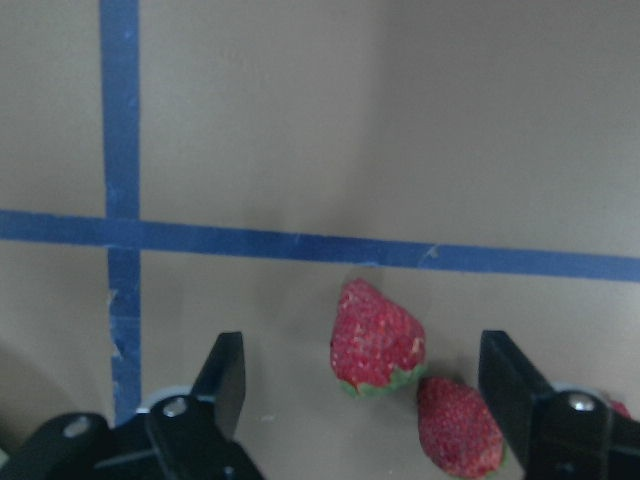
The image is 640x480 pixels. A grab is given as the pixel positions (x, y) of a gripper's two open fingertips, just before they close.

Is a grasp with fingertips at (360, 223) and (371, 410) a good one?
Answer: Yes

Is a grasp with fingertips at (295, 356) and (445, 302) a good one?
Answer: Yes

